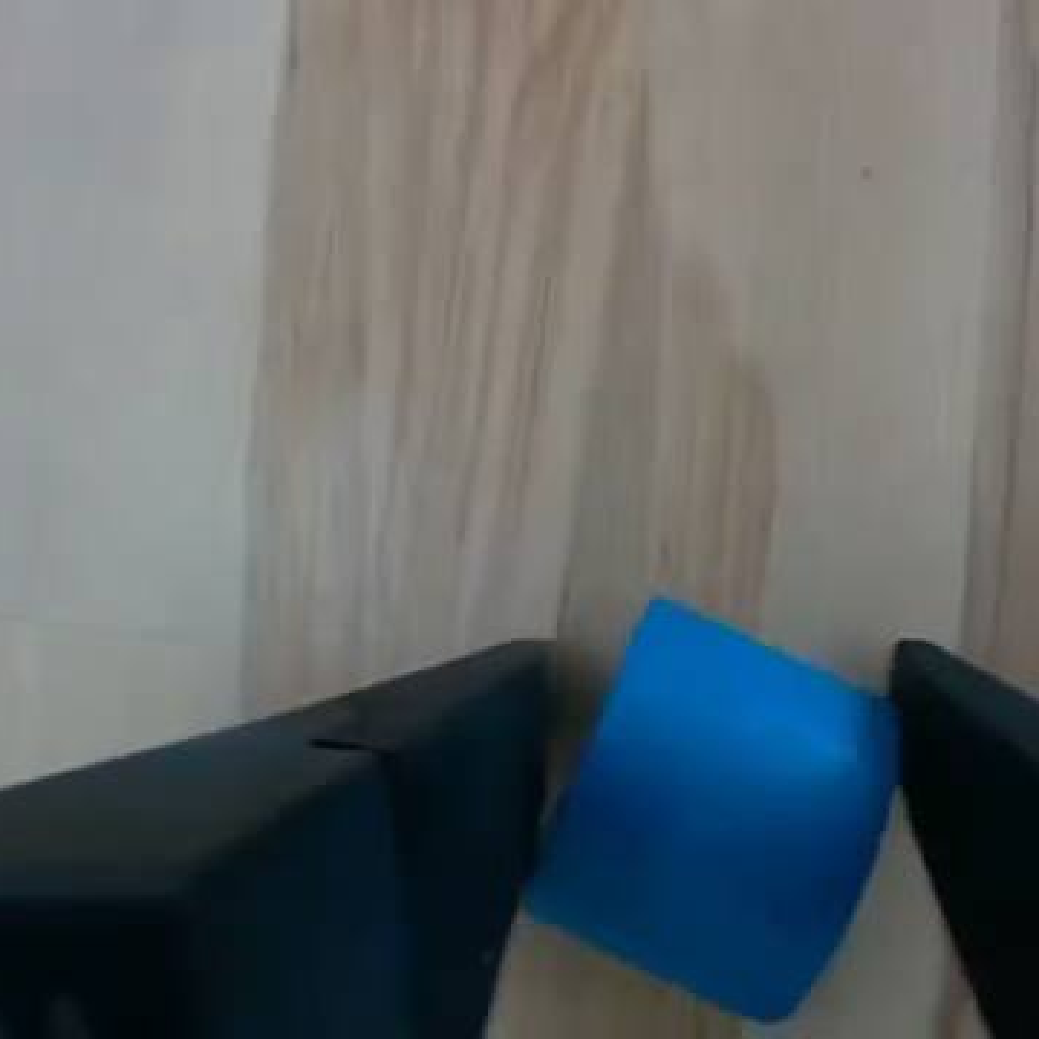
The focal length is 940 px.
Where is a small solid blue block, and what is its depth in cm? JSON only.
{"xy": [725, 803], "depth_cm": 8.6}
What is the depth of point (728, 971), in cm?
8.8
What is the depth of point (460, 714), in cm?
7.5
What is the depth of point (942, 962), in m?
0.10
